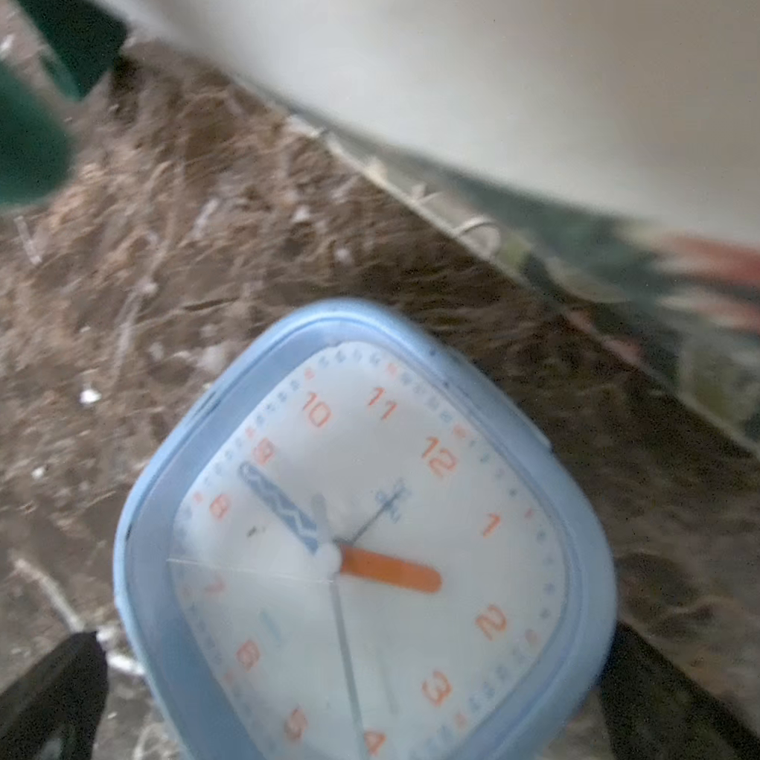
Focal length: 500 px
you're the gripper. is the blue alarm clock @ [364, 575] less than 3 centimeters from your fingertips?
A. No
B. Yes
B

